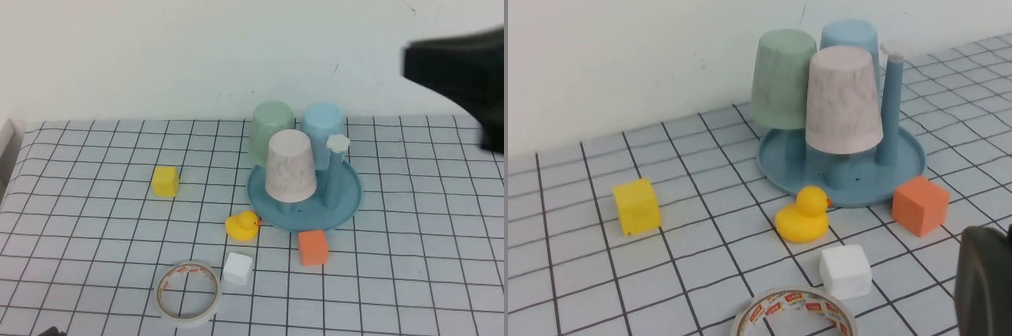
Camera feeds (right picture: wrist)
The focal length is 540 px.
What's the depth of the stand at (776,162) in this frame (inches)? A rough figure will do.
24 inches from the camera.
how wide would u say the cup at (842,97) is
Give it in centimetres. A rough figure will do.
roughly 7 centimetres
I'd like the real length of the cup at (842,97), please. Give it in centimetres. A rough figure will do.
close to 10 centimetres
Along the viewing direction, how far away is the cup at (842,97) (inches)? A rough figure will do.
Maybe 19 inches.
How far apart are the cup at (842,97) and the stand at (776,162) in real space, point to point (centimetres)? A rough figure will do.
roughly 16 centimetres
